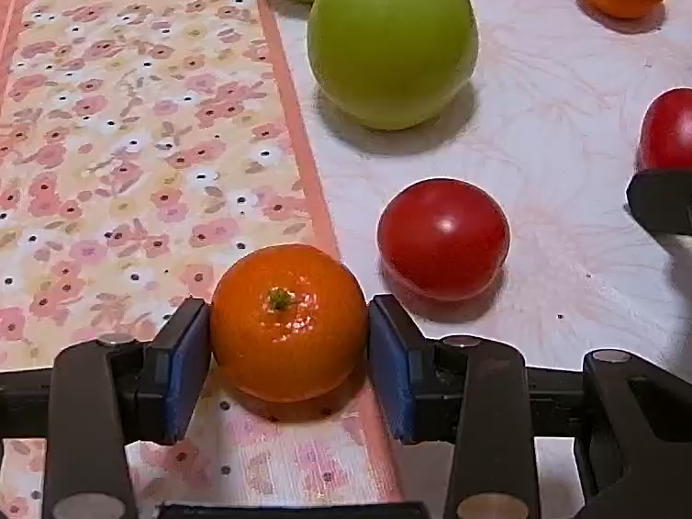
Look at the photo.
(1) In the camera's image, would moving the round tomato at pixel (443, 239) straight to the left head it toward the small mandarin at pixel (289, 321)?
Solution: yes
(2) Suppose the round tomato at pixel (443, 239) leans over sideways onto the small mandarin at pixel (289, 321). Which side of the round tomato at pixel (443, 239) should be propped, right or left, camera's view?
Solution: left
